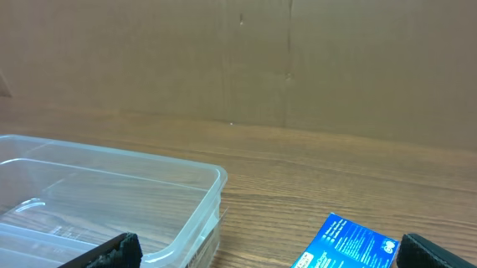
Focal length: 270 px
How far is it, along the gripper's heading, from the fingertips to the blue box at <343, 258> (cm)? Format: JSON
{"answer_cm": 13.4}
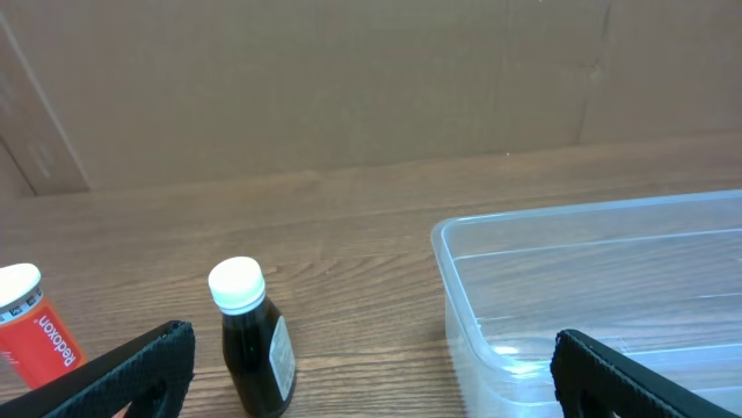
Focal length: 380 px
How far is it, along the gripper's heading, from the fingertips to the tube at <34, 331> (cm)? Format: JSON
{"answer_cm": 7.2}
